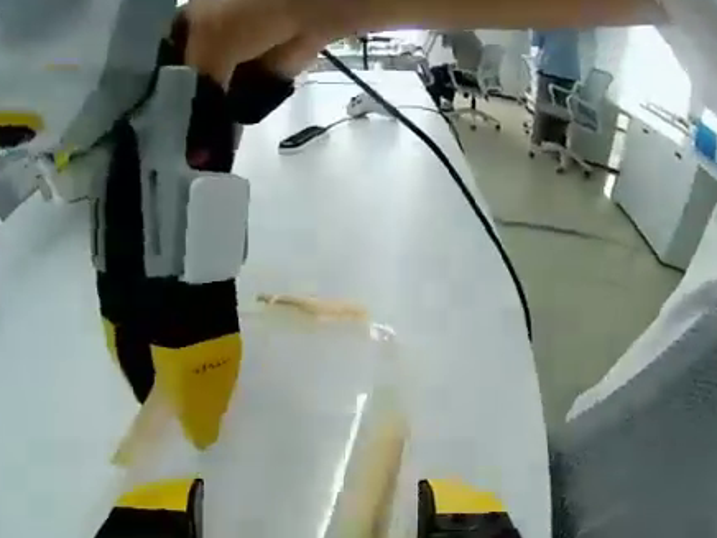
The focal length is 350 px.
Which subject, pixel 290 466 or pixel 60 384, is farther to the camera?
pixel 60 384

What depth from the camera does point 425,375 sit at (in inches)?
9.13

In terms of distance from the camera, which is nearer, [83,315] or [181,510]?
[181,510]

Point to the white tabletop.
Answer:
(5, 407)

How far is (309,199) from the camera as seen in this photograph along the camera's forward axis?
1.425 ft

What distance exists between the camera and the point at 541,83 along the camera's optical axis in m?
2.231

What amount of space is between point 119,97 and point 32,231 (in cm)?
77.7

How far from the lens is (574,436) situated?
0.581 feet

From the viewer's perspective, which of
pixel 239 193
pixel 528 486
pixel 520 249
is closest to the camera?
pixel 239 193

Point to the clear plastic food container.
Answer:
(293, 456)

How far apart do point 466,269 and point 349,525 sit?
241 millimetres

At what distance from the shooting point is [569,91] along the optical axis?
213.5cm

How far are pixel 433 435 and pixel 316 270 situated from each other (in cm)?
18.4

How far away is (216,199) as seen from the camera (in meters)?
0.089

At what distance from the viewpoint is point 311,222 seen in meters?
0.389

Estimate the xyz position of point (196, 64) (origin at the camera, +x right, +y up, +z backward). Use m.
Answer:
(-0.046, 0.064, -0.085)

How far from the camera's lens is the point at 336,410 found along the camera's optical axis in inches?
8.38

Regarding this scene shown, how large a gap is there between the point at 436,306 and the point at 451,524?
0.214 meters

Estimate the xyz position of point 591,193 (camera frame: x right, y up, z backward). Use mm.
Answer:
(1744, 623, -2133)

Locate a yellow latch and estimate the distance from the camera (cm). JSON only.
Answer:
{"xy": [367, 489], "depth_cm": 17.1}
